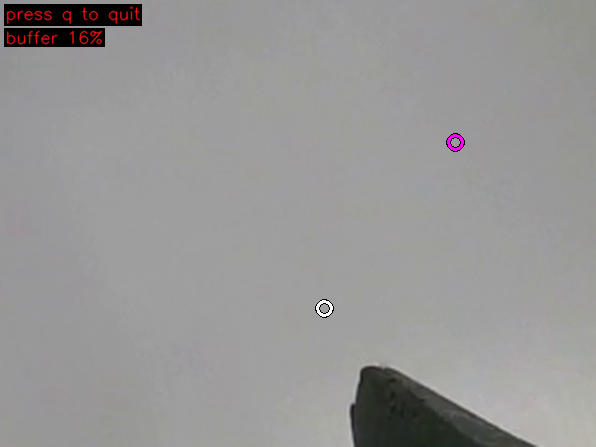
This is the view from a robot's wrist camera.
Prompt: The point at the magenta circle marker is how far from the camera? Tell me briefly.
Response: Close to 31.4 cm.

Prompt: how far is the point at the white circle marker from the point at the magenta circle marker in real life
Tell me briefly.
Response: Looks like 6.7 cm.

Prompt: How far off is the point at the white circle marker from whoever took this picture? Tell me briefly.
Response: That's 31.9 cm.

